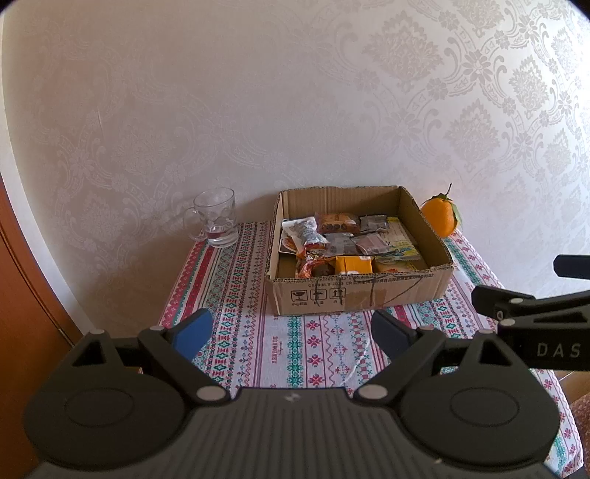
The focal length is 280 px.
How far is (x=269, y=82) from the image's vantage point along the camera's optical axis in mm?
416

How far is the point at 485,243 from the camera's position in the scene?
597 millimetres

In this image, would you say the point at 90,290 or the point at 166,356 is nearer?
the point at 166,356

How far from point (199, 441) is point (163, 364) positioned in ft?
0.109

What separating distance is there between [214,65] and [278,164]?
0.758 feet

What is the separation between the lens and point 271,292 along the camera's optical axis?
347mm

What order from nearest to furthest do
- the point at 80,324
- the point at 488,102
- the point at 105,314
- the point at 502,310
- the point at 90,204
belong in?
the point at 502,310
the point at 488,102
the point at 90,204
the point at 80,324
the point at 105,314

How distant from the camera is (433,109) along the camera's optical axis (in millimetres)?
427

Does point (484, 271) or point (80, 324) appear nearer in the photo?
point (484, 271)

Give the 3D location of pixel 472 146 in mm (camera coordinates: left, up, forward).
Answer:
(-394, 213, 459)

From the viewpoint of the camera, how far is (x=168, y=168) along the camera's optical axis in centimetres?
51.2

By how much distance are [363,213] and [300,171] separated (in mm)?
155

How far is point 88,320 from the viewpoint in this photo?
31.28 inches

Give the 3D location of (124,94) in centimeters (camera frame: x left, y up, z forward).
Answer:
(33.2, 30.3, 40.9)

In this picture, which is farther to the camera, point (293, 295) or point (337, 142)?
point (337, 142)

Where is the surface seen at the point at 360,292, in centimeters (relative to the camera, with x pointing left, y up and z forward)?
(-9.2, -6.0, 34.1)

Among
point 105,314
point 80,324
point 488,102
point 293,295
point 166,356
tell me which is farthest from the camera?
point 105,314

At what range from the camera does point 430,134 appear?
456 mm

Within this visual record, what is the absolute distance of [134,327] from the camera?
84.0 centimetres

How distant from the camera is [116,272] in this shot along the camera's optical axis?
685 millimetres

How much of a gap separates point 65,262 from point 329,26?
975mm

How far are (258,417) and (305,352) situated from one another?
0.974ft

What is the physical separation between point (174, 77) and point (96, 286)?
69.9 cm
